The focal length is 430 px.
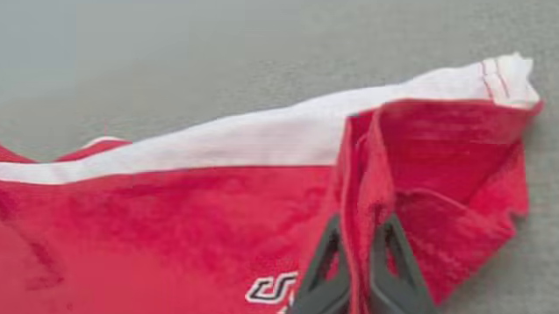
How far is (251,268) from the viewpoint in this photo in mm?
150

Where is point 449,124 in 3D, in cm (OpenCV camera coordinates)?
(5.2, -1.0, 12.8)

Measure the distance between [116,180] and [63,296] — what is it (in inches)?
1.91

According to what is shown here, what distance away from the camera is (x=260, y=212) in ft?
0.519

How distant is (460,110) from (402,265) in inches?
2.58

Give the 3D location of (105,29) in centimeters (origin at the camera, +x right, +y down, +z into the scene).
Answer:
(-28.6, -21.2, 79.6)

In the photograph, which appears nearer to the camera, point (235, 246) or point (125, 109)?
point (235, 246)

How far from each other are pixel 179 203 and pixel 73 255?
0.048 meters

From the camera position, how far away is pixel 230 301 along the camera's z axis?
14.4cm

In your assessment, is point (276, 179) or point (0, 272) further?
point (0, 272)

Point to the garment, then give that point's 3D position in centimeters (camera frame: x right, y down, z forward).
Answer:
(103, 257), at (-6.8, 3.9, 17.9)

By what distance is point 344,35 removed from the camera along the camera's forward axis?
27.4cm

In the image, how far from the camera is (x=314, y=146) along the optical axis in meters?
0.156

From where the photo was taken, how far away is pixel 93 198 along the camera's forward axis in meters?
0.196

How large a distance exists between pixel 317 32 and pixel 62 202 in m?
0.181

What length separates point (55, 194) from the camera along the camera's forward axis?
205 millimetres

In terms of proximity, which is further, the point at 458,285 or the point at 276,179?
the point at 276,179

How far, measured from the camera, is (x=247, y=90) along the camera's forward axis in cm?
27.0
